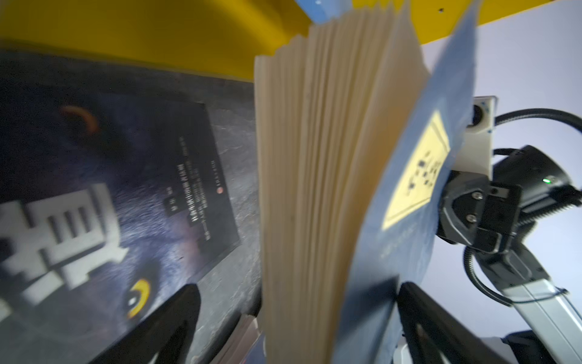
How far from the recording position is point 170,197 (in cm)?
16.1

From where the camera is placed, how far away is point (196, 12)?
209mm

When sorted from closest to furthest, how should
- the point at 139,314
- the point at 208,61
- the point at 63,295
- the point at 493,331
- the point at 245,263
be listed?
the point at 63,295, the point at 139,314, the point at 208,61, the point at 245,263, the point at 493,331

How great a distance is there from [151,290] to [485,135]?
31.7cm

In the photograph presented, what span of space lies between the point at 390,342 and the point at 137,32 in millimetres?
259

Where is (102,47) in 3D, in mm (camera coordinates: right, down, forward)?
(-126, -81, 133)

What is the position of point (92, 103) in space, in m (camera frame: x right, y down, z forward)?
(-0.118, -0.041, 0.119)

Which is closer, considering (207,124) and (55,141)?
(55,141)

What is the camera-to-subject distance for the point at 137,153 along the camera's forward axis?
0.464 feet

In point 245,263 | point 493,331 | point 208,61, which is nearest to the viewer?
point 208,61

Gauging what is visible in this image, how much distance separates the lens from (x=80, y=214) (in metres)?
0.112

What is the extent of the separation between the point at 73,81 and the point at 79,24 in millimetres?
32

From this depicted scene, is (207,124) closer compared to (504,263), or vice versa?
(207,124)

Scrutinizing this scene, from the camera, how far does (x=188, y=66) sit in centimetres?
19.4

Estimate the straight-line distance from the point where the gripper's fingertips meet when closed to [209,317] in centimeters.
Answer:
15.5

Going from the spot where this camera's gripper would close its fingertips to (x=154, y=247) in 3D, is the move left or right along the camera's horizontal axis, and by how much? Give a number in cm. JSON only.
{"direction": "left", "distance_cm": 10.0}

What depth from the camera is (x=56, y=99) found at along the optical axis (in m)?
0.106

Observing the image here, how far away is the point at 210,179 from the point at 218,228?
47 mm

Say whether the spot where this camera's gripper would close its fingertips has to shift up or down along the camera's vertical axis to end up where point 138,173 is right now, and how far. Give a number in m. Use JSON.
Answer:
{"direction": "up", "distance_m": 0.054}

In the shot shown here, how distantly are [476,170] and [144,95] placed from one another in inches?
12.65

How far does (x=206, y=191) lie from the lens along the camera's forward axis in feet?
0.638

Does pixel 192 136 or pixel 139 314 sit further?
pixel 192 136

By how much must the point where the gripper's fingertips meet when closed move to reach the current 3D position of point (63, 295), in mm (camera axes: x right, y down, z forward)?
(-118, 5, 10)

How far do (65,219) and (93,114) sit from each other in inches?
2.22

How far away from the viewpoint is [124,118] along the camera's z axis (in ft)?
0.443

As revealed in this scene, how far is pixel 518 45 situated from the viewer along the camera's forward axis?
54.5 cm

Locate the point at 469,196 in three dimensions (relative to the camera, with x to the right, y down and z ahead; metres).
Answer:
(0.170, 0.016, 0.197)
